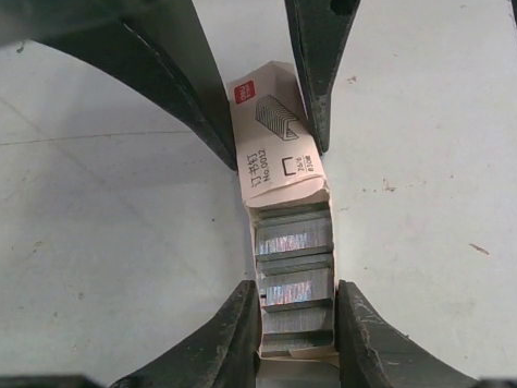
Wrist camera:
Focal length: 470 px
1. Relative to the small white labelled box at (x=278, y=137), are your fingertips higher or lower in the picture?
Lower.
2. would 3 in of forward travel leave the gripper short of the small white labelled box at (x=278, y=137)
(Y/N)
N.
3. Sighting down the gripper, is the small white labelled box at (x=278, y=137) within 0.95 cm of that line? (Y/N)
N.
